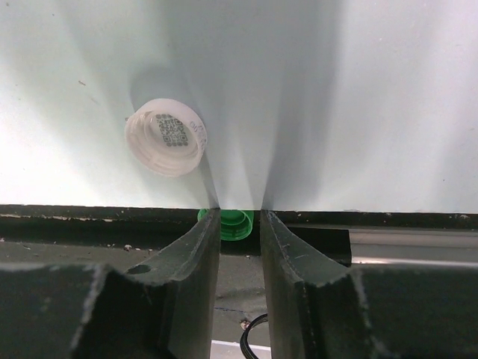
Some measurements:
A grasp on the white cap near (166, 137) requires a jaw opening of about 3 centimetres.
Comparing the white cap near (166, 137) with the green cap near (236, 222), the object at greater depth is the green cap.
